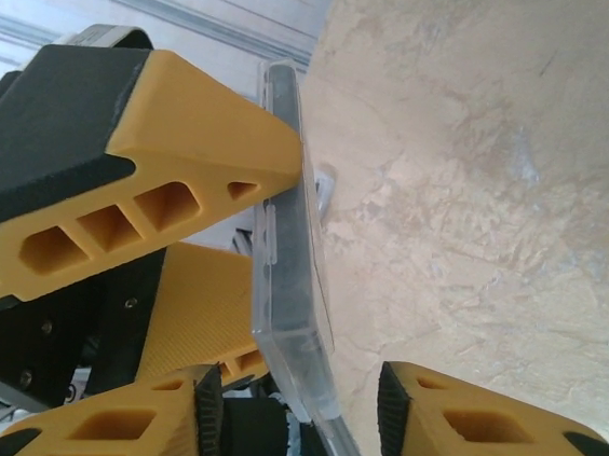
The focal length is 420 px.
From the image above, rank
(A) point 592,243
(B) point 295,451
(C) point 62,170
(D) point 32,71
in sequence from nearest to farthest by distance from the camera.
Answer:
(C) point 62,170, (D) point 32,71, (A) point 592,243, (B) point 295,451

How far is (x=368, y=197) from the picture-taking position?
1.083 ft

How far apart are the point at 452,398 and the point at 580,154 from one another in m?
0.16

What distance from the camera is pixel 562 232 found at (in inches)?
7.44

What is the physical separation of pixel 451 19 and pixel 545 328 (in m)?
0.20

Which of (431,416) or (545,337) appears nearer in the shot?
(431,416)

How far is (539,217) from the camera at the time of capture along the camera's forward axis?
0.20 meters

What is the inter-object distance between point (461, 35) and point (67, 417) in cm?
28.7

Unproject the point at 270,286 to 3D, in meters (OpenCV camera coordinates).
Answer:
(-0.006, 0.010, 0.076)

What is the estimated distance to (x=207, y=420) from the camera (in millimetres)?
82

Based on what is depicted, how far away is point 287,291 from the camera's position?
7.5 cm

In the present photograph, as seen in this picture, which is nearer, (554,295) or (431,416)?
(431,416)

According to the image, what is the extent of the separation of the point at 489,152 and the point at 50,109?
0.22m

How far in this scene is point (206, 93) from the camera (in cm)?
8.7

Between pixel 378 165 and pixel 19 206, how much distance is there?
0.28 m

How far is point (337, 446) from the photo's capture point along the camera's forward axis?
304mm

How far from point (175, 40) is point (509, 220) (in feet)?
1.33

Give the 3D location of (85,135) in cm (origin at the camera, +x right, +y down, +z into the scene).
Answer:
(-3.6, -1.5, 6.8)

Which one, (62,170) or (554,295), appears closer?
(62,170)

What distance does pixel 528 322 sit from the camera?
0.643 feet

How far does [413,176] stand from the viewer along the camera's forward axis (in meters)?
0.29

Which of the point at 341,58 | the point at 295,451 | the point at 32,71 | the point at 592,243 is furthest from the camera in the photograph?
the point at 341,58

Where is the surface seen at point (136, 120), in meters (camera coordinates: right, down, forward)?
(-0.028, -0.018, 0.070)
